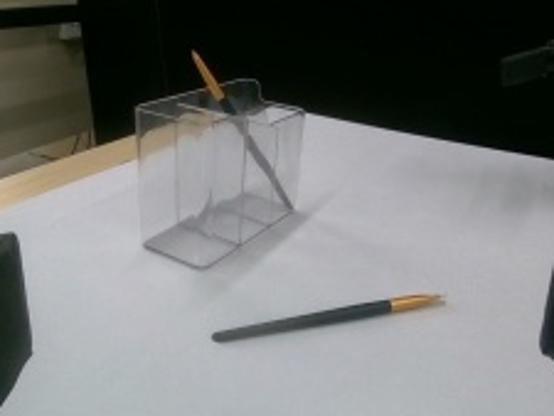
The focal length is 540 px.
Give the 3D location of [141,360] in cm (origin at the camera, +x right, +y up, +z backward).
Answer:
(-7.0, -7.9, -26.9)

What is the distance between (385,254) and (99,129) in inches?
48.81

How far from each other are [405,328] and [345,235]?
11.4 cm

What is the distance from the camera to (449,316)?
32.8 centimetres

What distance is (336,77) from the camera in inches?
45.94

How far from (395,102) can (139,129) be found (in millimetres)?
838

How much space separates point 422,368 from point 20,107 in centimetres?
164.5

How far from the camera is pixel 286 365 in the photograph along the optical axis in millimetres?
276

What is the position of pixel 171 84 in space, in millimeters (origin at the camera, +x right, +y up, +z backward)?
(-311, 360, -1547)

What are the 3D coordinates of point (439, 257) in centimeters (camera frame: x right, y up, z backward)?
(11.6, -3.5, -39.4)

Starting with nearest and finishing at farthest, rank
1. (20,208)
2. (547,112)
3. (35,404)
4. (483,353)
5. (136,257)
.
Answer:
(35,404)
(483,353)
(136,257)
(20,208)
(547,112)

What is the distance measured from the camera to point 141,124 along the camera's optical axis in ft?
1.090

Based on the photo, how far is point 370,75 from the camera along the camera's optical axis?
1.114m

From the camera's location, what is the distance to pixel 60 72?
1.719m

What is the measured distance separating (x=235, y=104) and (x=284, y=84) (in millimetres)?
879

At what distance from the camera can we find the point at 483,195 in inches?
19.85

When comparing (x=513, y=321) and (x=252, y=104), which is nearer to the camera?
(x=513, y=321)

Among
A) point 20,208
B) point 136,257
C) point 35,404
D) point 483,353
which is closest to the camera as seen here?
point 35,404

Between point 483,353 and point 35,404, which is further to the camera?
point 483,353

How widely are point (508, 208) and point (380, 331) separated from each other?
0.233 meters

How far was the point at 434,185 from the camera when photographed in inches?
20.38

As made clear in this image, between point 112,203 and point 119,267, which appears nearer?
point 119,267

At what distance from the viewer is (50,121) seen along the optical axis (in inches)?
68.09
